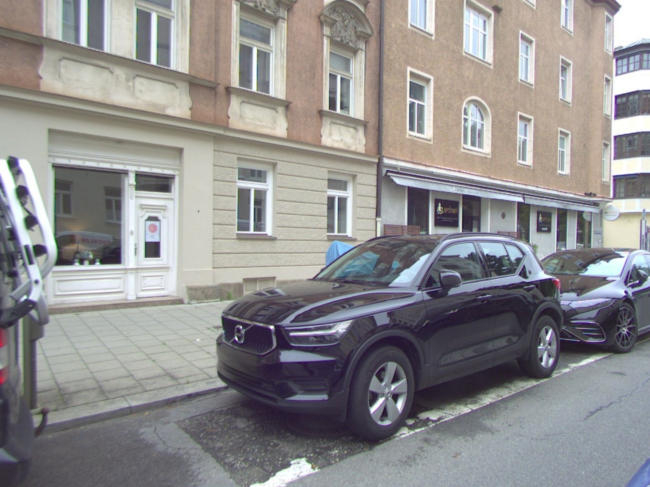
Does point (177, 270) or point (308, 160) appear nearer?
point (177, 270)

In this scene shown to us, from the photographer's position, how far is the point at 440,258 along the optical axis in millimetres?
4040

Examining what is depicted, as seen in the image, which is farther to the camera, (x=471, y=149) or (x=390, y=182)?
(x=471, y=149)

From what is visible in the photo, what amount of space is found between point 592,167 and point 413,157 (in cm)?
1427

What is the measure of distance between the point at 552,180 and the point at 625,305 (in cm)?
1554

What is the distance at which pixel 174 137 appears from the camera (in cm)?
909

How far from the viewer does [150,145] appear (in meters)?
8.99

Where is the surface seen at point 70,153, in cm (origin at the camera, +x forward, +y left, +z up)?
(806, 480, 164)

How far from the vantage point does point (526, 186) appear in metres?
18.4

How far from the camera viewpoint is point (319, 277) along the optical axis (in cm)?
476

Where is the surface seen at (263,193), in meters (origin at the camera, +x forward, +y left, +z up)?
(11.27, 1.60, 1.26)

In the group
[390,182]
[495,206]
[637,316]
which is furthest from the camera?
[495,206]

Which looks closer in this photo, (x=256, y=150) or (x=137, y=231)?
(x=137, y=231)

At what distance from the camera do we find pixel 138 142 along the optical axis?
8778 millimetres

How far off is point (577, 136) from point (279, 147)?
17826mm

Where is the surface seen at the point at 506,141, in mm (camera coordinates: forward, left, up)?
(17568, -7308, 3949)

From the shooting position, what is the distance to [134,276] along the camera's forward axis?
29.0 feet

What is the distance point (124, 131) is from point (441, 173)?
33.9 ft

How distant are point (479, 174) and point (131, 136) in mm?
12247

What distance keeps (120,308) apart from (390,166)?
8.59 meters

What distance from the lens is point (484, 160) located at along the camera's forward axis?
16.7 m

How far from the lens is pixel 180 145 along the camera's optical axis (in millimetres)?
9159

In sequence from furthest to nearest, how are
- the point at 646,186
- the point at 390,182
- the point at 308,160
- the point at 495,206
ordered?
1. the point at 646,186
2. the point at 495,206
3. the point at 390,182
4. the point at 308,160
